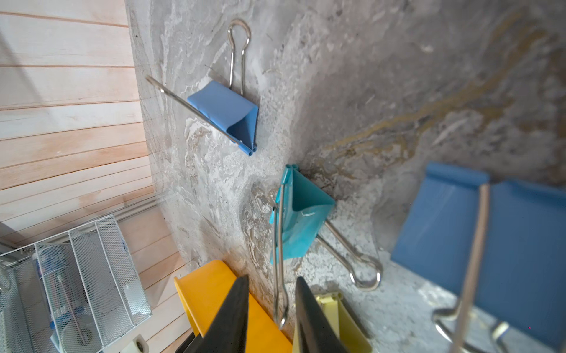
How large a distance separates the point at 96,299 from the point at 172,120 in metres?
0.628

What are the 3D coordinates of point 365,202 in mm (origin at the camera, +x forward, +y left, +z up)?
(93, -37, -11)

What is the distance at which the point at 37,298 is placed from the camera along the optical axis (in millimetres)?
527

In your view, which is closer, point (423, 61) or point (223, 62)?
point (423, 61)

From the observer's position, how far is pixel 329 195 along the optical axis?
0.107 meters

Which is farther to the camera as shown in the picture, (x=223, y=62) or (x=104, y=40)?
(x=104, y=40)

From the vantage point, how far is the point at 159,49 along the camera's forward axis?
21.0 cm

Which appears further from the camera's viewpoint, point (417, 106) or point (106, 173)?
point (106, 173)

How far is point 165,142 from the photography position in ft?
1.069

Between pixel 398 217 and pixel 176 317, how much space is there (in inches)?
33.39

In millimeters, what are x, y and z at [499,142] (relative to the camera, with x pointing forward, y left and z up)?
(58, -59, 9)

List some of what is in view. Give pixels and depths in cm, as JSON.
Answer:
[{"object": "table", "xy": [365, 197], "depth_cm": 9.2}]

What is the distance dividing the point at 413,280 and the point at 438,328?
21 mm

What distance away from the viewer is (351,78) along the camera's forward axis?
0.079 m

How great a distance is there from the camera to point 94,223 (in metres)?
0.591

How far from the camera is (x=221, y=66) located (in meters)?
0.139

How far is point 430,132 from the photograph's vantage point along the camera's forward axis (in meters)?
0.068

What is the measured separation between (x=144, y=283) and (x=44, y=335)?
0.239 m
